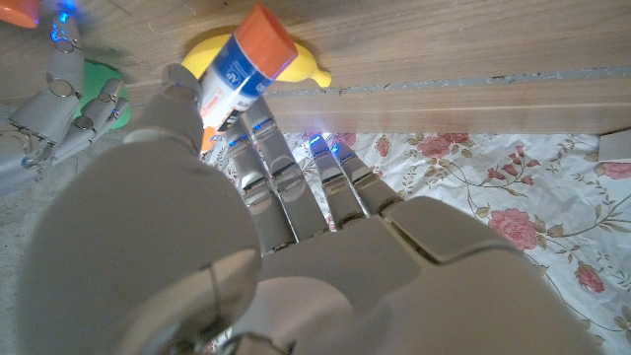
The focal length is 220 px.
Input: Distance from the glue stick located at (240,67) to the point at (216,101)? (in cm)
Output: 2.1 centimetres
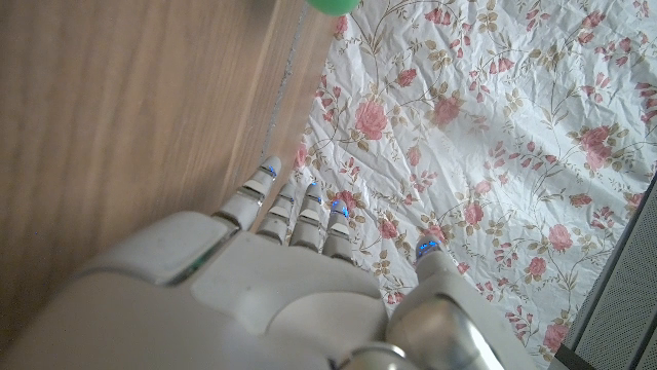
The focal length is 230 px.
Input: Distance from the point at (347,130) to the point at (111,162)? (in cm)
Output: 48.2 centimetres
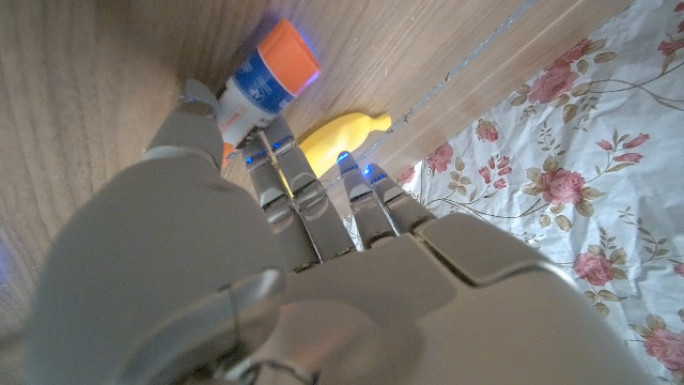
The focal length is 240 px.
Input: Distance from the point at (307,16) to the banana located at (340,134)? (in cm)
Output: 9.6 centimetres
